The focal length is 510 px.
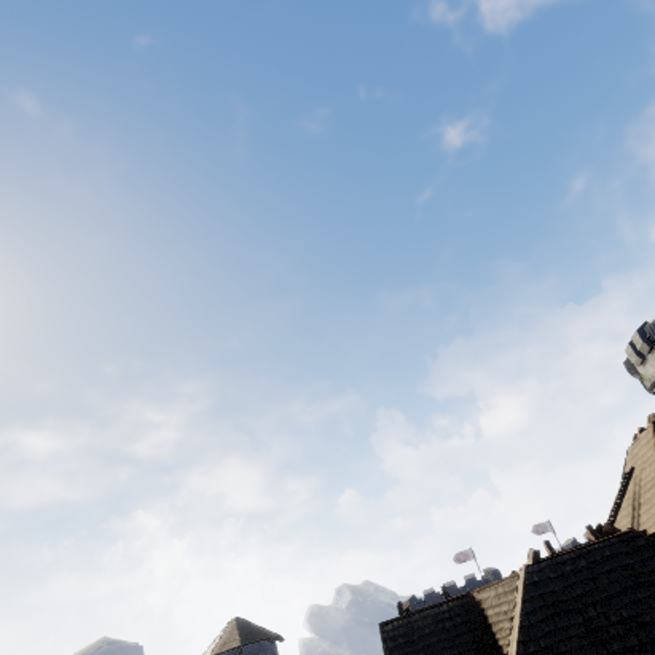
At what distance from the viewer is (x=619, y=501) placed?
53.2 ft

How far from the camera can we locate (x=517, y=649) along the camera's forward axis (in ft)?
35.5

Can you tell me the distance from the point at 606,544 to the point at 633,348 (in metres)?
33.7

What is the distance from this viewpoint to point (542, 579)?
1207 centimetres

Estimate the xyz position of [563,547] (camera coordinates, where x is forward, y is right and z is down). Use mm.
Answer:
(55421, 27641, 25858)

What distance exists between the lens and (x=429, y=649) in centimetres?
1400

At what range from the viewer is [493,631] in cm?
1359

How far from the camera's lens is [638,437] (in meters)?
17.4

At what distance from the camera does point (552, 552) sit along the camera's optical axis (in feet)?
41.7

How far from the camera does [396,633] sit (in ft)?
48.6

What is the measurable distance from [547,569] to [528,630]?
171cm

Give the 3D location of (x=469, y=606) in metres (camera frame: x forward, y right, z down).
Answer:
(14.67, 4.39, 8.59)

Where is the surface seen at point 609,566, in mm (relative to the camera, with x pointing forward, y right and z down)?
(11670, 7027, 5977)

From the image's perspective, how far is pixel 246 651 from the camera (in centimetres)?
3652
